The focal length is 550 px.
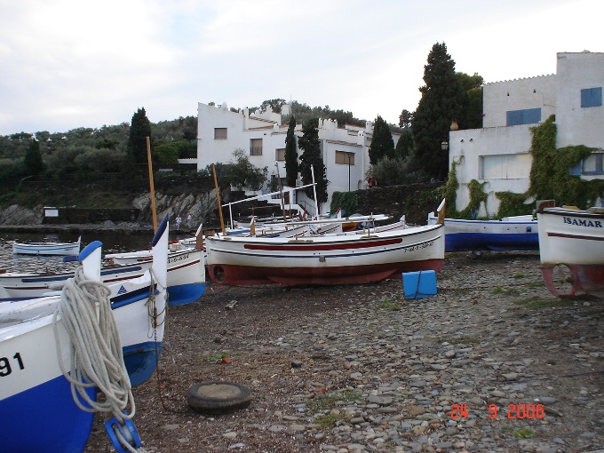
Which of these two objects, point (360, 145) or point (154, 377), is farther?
point (360, 145)

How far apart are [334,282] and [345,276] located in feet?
1.18

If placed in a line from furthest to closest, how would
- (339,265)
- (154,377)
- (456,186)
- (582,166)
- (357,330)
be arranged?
(456,186) > (582,166) > (339,265) > (357,330) > (154,377)

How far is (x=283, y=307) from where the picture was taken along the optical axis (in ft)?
43.9

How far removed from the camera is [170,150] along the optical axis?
60531 mm

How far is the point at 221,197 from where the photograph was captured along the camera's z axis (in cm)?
4775

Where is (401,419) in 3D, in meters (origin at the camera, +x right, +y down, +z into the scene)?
(1.03, 2.00, 5.67)

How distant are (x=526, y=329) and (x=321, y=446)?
173 inches

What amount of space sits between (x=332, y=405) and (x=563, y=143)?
20.8 meters

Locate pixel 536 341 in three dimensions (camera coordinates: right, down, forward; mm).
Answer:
(3253, 1593, 7590)

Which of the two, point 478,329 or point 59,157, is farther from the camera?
point 59,157

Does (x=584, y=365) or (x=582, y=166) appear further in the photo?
(x=582, y=166)

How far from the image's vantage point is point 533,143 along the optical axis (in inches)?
943

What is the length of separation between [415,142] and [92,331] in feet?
104

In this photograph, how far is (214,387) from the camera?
259 inches

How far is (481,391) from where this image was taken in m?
6.16

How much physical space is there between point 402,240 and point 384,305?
360 centimetres

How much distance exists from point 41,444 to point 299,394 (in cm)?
290

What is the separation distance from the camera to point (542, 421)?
210 inches

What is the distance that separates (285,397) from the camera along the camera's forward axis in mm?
6633

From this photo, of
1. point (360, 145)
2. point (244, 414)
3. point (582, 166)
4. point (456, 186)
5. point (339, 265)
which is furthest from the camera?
point (360, 145)

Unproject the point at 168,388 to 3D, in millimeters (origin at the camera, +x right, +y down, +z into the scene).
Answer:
(-1751, 2123, 7180)

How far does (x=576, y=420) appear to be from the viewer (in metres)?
5.29
